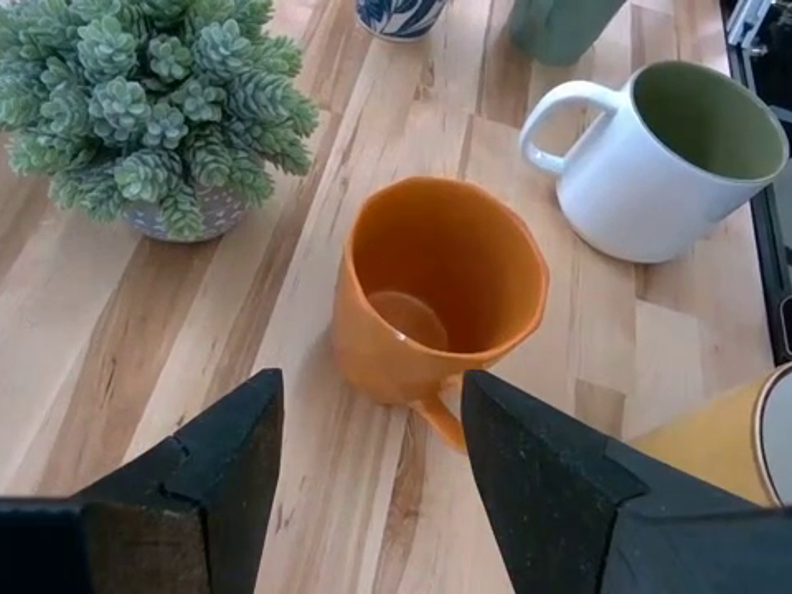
> in the frame, does the orange mug at x=444, y=271 sit left or right of the handle at x=576, y=91? Format: JSON
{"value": "left"}
> Tell me if the handle at x=576, y=91 is up or down from the orange mug at x=444, y=271 in this photo. Format: JSON
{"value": "up"}
> Does a forward move of 300 mm take the gripper's fingertips past the handle at x=576, y=91? Format: JSON
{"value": true}
